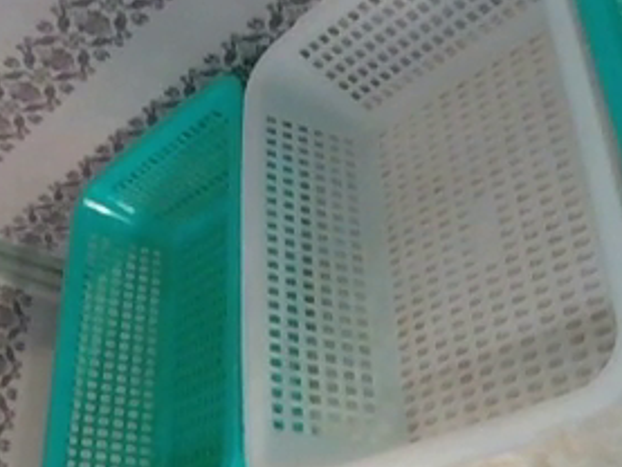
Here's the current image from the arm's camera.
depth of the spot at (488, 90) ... 63.8 cm
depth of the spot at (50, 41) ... 74.0 cm
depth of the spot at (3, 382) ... 99.0 cm
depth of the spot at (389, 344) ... 62.5 cm
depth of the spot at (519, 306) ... 55.7 cm
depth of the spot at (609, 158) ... 42.8 cm
